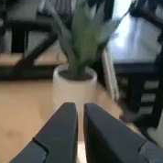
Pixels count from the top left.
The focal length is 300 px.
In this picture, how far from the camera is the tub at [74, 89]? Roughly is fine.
63 cm
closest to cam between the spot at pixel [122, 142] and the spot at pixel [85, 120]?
The spot at pixel [122, 142]
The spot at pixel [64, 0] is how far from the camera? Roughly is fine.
127 cm
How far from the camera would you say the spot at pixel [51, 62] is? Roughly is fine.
86 cm
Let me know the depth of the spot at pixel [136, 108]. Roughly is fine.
93 cm
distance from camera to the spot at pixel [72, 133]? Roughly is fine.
8 cm
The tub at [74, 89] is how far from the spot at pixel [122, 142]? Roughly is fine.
56 cm
